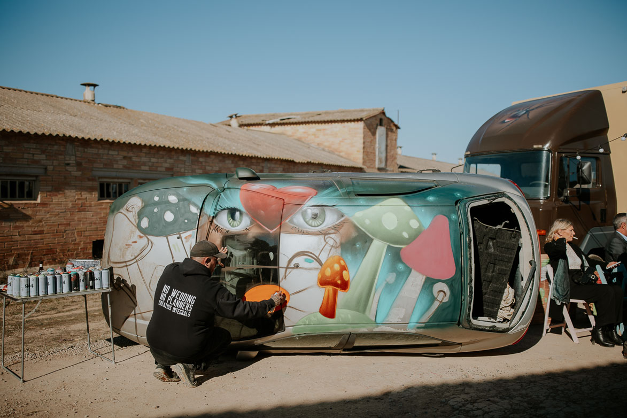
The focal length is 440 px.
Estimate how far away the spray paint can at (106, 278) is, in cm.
494.1
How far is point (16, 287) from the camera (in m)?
4.56
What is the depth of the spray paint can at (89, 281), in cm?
490.6
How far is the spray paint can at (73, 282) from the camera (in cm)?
484.8
